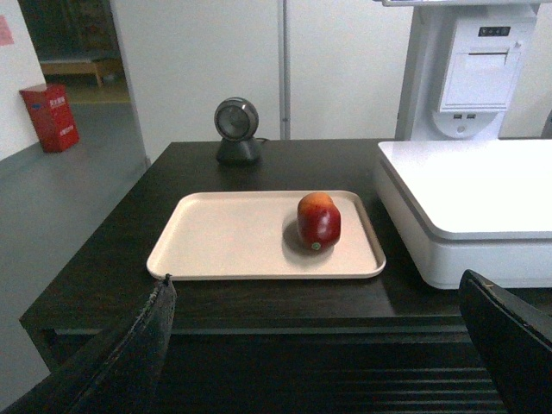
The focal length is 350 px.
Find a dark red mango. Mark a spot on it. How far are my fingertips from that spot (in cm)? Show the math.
Where the fingertips would meet: pixel (313, 291), depth ≈ 10.0 cm
Dark red mango: pixel (317, 220), depth ≈ 44.1 cm
Ahead = object depth - fingertip depth = 44.1 - 10.0 = 34.1 cm
Right of the fingertips ≈ 3.5 cm
Down from the fingertips ≈ -1.4 cm
Distance = sqrt(ahead^2 + right^2 + down^2) = sqrt(34.1^2 + 3.5^2 + (-1.4)^2) = 34.3 cm
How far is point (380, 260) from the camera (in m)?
0.44
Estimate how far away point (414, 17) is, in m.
0.61
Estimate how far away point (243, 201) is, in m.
0.59
